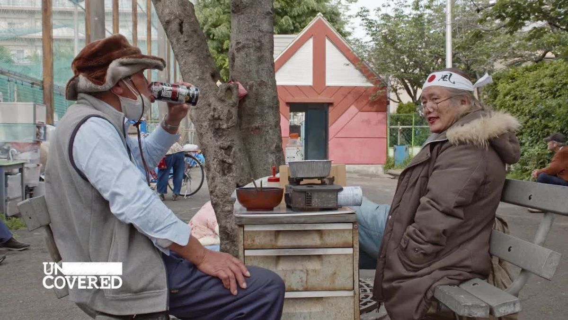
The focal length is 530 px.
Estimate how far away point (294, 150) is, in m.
3.986
